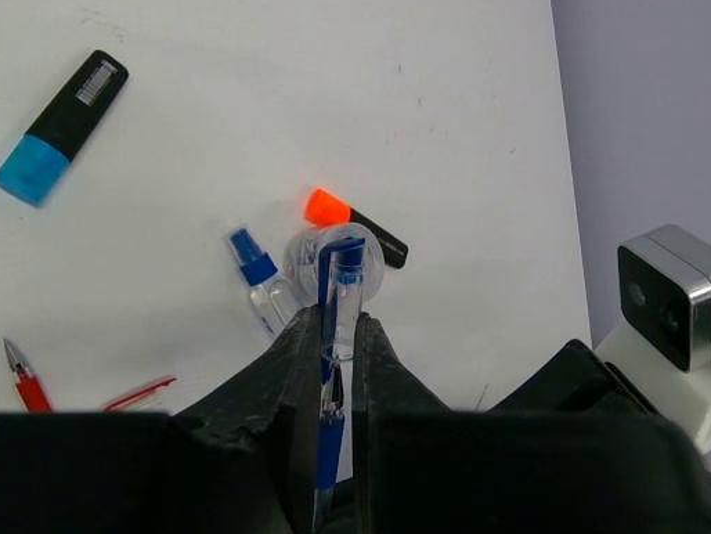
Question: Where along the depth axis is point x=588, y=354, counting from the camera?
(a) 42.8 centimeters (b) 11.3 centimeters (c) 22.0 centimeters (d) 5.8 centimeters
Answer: c

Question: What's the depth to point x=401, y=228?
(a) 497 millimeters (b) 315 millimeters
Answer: a

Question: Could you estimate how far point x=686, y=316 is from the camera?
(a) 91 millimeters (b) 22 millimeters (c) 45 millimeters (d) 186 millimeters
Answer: d

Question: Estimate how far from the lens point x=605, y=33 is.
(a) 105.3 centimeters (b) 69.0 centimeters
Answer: b

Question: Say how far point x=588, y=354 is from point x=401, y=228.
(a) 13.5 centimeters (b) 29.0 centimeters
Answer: b

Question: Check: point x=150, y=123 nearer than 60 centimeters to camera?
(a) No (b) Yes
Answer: b

